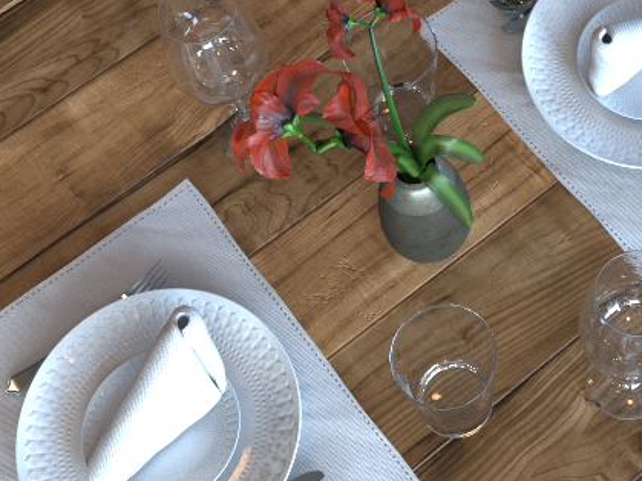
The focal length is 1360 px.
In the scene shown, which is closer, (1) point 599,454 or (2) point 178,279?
(1) point 599,454

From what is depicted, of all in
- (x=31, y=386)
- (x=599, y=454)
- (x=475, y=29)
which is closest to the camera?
(x=599, y=454)

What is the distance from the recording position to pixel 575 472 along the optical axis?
1.10 metres

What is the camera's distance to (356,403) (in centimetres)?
115

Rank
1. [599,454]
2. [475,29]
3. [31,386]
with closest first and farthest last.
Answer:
[599,454] < [31,386] < [475,29]

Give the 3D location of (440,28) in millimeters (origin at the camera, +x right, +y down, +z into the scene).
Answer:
(112, -199, 1268)

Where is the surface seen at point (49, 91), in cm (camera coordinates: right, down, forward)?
(-25, -14, 131)

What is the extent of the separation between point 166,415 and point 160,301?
118 millimetres

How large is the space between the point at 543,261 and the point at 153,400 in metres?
0.34

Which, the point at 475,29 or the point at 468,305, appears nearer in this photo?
the point at 468,305

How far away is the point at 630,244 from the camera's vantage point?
1159 mm

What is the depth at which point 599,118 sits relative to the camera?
3.95 feet

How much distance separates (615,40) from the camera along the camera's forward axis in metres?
1.09

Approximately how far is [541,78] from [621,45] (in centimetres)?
14

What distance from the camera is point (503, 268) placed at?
117cm

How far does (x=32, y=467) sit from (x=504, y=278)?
413 mm

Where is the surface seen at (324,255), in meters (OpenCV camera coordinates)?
(0.00, 0.01, 1.20)

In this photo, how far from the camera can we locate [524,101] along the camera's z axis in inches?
48.2

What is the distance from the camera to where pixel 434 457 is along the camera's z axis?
1.12 metres

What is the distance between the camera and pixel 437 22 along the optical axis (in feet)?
4.17

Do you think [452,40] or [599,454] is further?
[452,40]

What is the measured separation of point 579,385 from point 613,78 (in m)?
0.26

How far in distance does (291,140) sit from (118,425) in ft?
0.98
